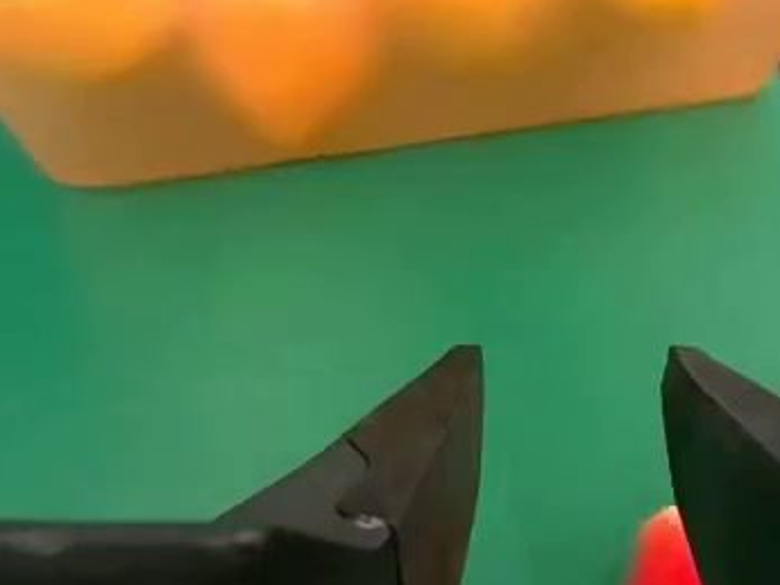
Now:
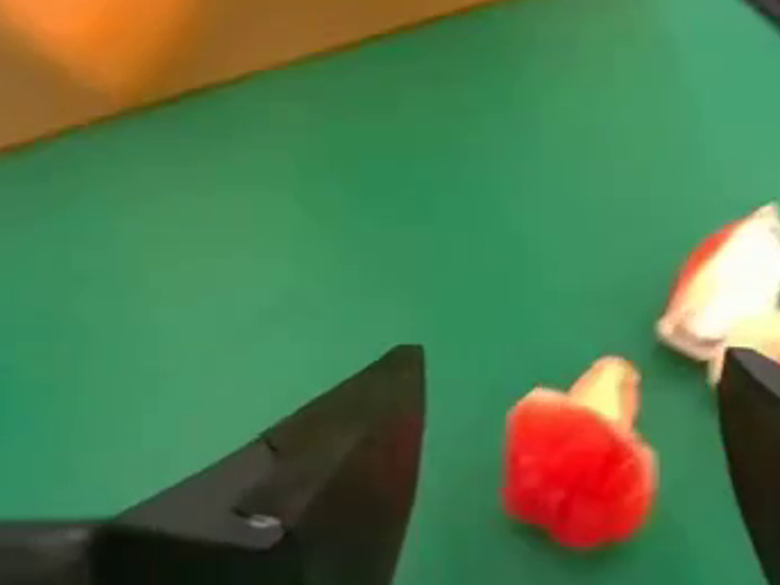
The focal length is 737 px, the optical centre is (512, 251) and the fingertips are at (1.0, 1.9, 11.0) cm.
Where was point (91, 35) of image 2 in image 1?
[279, 94]
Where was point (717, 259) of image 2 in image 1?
out of view
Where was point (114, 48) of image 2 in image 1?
[294, 107]
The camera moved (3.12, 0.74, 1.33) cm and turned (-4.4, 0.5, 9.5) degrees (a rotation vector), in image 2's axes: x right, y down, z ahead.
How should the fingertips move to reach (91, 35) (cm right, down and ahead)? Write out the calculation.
Same point in image 1: (279, 94)
Lens distortion: small
Without the rotation = (279, 94) rotated by (4.4, -0.5, -9.5) degrees = (240, 76)
Disparity in x = 240 - 91 = 149 px
Pixels from centre = 240 - 512 = -272 px
Depth = (focal length * move right - pixels from centre * move ahead) / disparity = (737 * 3.12 - (-272) * 1.33) / 149 = (2299.44 - (-361.76)) / 149 = 2661.2 / 149 = 17.9 cm
Right of the camera = (x - centre x) * depth / focal length = (91 - 512) * 17.9 / 737 = -10.2 cm
Down from the camera = (y - centre y) * depth / focal length = (35 - 251) * 17.9 / 737 = -5.2 cm
Offset = (right, down, depth) - fingertips = (-10.2, -5.2, 17.9) - (1.0, 1.9, 11.0) = (-11.2, -7.1, 6.9) cm
Between the fingers? no
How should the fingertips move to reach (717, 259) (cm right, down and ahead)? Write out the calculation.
Same point in image 1: out of view, so can't triangulate
Depth ~ 14.7 cm
Right of the camera = (x - centre x) * depth / focal length = (717 - 512) * 14.7 / 737 = 4.1 cm
Down from the camera = (y - centre y) * depth / focal length = (259 - 251) * 14.7 / 737 = 0.2 cm
Offset = (right, down, depth) - fingertips = (4.1, 0.2, 14.7) - (1.0, 1.9, 11.0) = (3.1, -1.7, 3.7) cm
Between the fingers? no
